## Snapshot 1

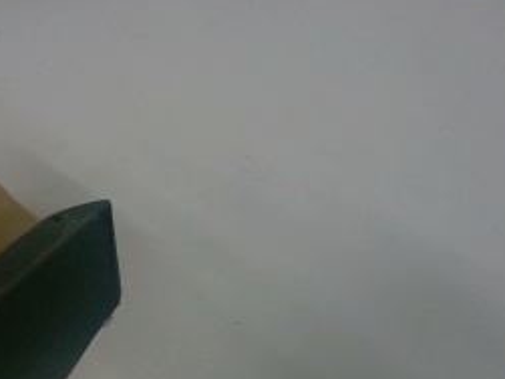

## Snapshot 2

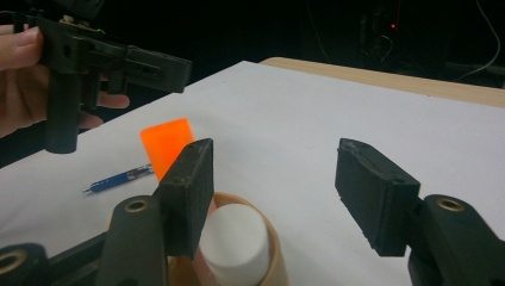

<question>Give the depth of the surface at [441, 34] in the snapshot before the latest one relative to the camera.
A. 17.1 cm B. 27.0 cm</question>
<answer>B. 27.0 cm</answer>
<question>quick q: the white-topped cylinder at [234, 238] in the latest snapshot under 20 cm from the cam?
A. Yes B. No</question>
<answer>A. Yes</answer>
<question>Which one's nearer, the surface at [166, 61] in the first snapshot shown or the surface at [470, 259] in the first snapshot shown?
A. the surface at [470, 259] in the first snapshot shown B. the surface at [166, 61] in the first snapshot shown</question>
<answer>A. the surface at [470, 259] in the first snapshot shown</answer>
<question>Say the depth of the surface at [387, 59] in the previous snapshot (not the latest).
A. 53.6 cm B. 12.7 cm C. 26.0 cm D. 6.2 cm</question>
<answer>C. 26.0 cm</answer>
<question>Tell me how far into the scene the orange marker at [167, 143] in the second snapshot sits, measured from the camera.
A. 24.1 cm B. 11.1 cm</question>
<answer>B. 11.1 cm</answer>
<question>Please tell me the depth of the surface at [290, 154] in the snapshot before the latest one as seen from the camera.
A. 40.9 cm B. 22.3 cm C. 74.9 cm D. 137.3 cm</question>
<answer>B. 22.3 cm</answer>
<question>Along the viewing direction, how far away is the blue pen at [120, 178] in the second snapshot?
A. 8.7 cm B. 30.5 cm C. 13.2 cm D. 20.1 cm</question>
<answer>B. 30.5 cm</answer>
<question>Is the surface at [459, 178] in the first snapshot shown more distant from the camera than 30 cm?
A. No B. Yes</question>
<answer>A. No</answer>
